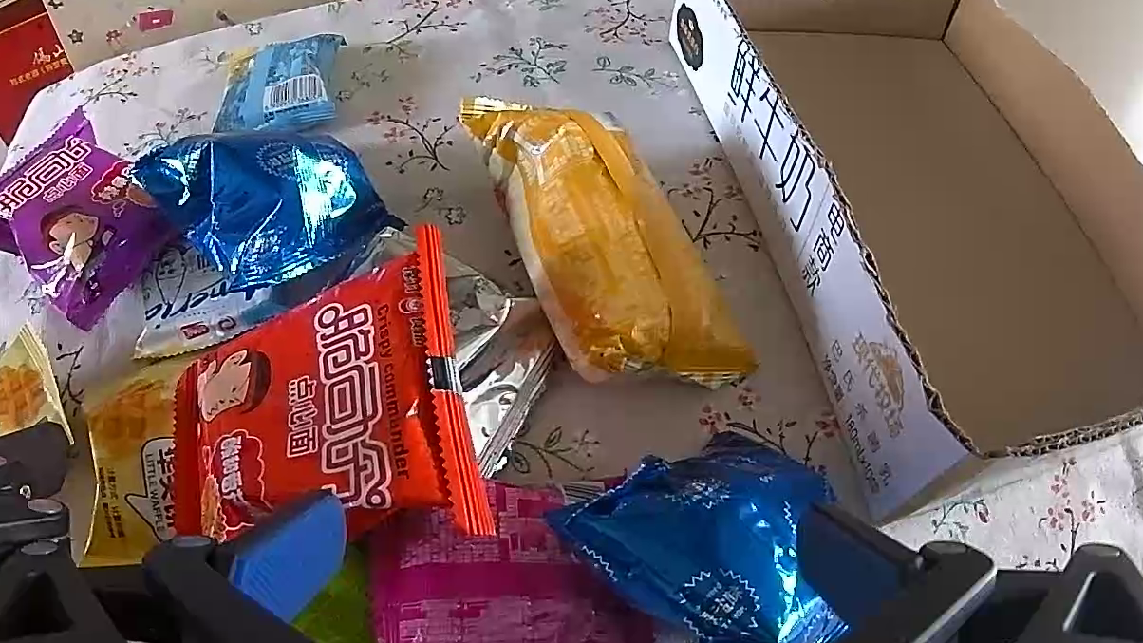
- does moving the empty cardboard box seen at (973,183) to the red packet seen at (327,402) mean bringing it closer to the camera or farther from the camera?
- closer
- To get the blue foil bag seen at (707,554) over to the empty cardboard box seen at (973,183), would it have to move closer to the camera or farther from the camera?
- farther
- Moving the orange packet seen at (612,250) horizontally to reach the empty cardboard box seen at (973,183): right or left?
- right
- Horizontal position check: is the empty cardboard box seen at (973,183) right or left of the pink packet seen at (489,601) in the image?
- right
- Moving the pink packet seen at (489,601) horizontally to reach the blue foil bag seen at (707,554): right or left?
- right
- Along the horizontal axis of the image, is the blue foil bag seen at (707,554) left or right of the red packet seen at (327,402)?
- right
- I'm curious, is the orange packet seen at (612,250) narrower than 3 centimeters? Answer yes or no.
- no
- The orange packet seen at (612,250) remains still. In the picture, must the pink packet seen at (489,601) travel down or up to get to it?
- up
